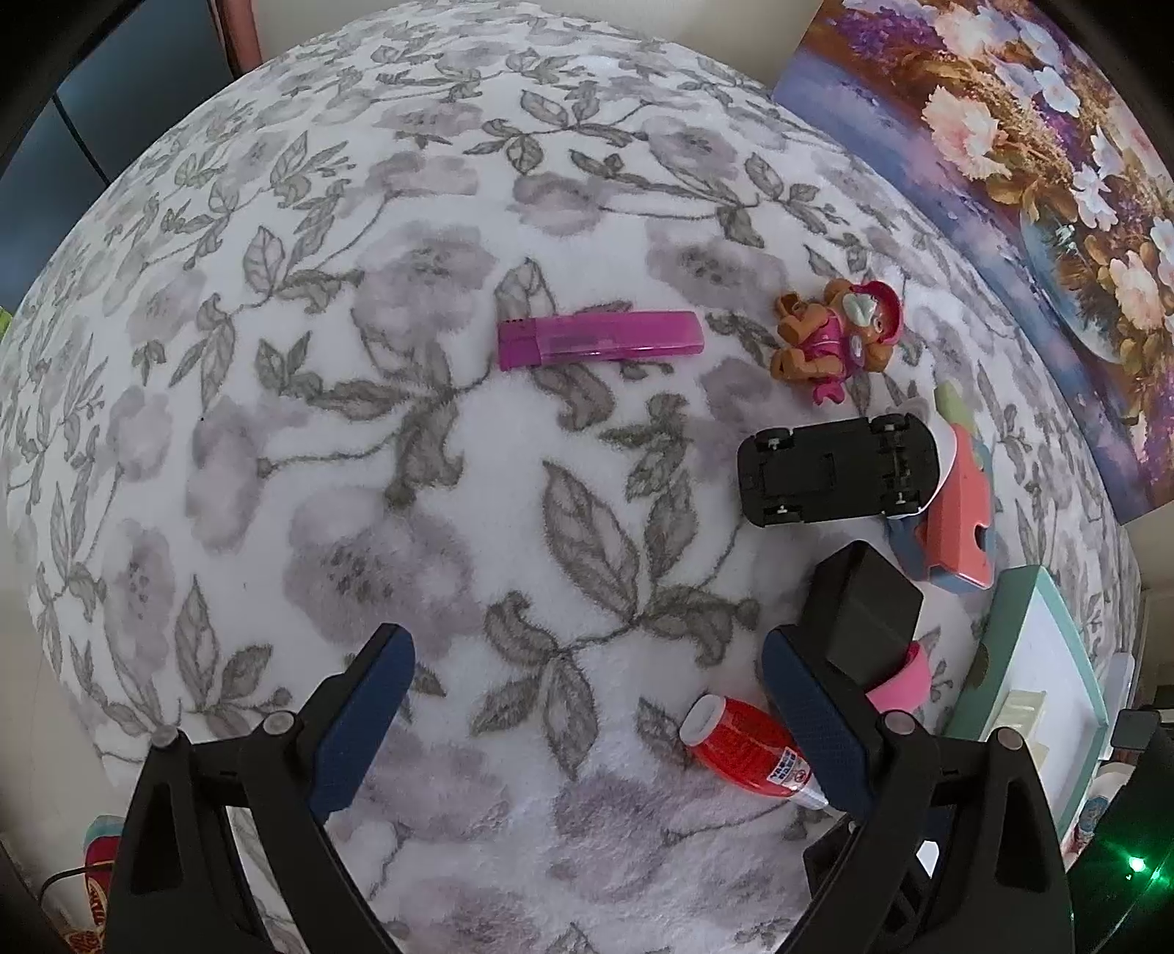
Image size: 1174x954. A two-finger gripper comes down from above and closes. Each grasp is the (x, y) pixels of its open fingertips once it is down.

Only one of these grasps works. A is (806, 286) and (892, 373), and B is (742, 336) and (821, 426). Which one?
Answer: A

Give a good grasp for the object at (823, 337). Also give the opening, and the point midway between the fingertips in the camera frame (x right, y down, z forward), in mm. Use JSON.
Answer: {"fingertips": [[781, 297], [873, 402]], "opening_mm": 65, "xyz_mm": [112, -71, 176]}

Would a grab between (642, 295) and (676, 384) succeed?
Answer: Yes

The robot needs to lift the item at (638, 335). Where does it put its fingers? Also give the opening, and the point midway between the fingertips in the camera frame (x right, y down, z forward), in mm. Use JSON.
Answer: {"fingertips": [[486, 353], [710, 346]], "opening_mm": 90, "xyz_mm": [7, -61, 167]}

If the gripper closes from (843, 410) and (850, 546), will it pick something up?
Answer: Yes

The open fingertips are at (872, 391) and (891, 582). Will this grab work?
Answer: Yes

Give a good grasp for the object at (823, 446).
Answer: [[841, 412], [849, 543]]

